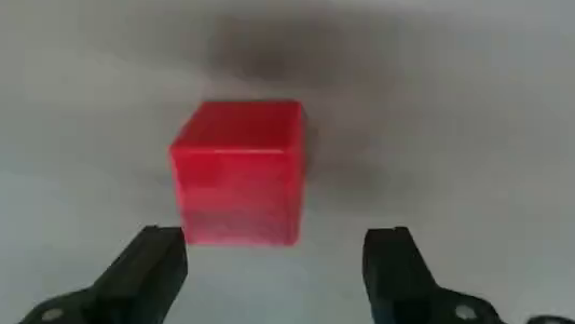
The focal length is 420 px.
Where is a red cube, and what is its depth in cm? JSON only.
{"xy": [237, 152], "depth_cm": 15.8}
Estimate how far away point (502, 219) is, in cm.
22.4
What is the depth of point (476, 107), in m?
0.20
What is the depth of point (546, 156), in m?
0.21
